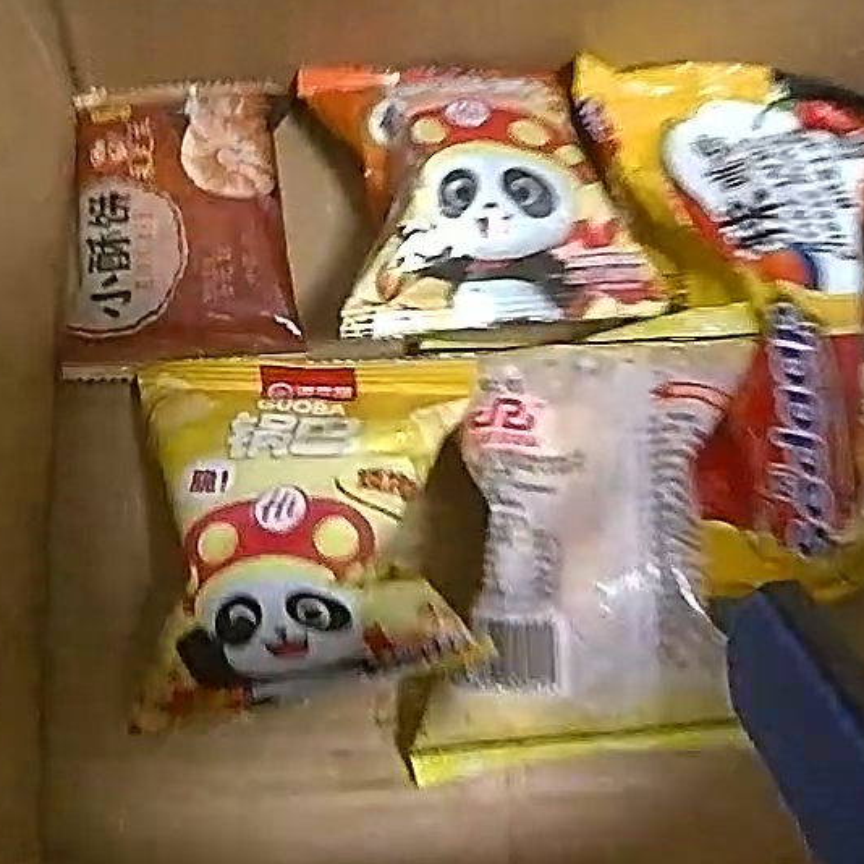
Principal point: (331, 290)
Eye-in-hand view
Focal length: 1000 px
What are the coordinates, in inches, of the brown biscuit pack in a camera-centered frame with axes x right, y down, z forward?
(-1.8, -0.8, 10.6)
